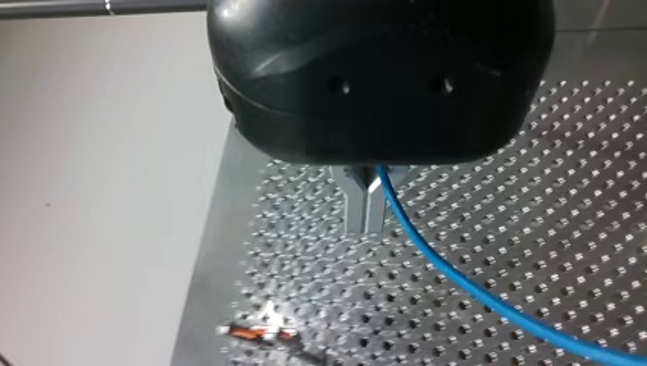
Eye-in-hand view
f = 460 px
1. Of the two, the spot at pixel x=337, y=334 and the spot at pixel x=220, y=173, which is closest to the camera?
The spot at pixel x=337, y=334.
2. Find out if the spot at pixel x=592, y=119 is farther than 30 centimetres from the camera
Yes.
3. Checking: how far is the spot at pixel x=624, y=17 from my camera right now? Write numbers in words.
Forty-eight centimetres.
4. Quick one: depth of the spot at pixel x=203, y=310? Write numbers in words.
Forty-four centimetres.
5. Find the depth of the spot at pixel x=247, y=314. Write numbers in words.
Forty-two centimetres.
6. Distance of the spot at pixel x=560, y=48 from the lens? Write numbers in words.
Forty-eight centimetres.
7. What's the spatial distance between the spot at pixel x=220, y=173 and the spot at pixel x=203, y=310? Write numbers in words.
Fifteen centimetres.
